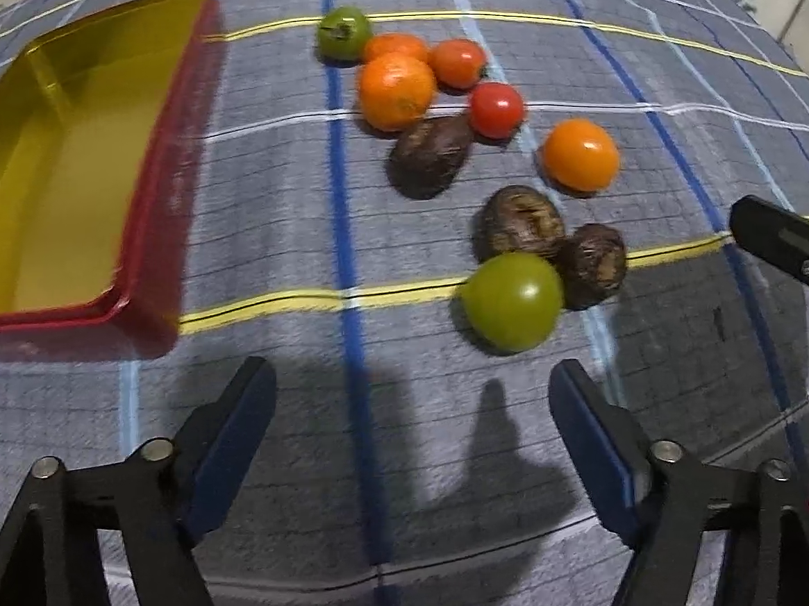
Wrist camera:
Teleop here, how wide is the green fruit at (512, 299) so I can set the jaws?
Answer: I'd estimate 36 millimeters.
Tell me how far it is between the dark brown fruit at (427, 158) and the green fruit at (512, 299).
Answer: Somewhere around 74 millimeters.
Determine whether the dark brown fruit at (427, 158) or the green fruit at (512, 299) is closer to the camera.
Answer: That would be the green fruit.
